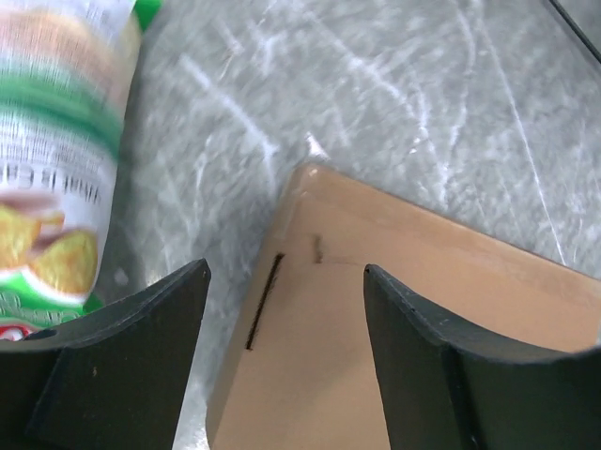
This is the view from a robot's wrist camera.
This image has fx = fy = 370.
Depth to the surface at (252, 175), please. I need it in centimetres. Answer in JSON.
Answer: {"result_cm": 28.8}
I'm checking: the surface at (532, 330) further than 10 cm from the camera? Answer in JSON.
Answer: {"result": true}
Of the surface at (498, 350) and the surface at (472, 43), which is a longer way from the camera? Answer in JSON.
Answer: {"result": "surface at (472, 43)"}
